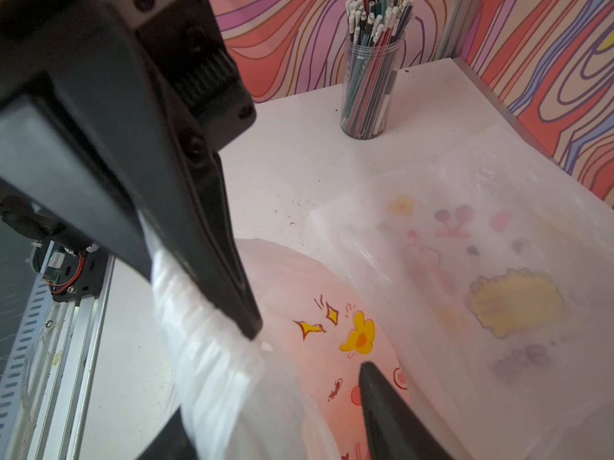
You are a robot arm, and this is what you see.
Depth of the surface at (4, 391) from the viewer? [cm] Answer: 31.3 cm
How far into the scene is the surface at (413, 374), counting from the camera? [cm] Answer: 30.4 cm
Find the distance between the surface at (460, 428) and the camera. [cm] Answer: 27.9 cm
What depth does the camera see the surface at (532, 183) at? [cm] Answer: 40.2 cm
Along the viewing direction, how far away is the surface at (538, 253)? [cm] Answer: 36.2 cm
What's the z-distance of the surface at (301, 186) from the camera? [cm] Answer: 44.3 cm
